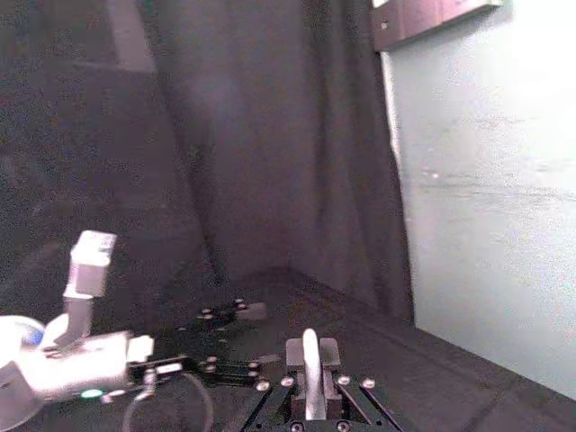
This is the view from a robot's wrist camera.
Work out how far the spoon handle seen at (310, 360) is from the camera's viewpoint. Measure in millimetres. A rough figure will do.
138 mm
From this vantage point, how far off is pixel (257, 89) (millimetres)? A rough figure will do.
745 mm
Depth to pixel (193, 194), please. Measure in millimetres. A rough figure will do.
741 mm
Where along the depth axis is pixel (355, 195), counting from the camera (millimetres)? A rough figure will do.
857 mm
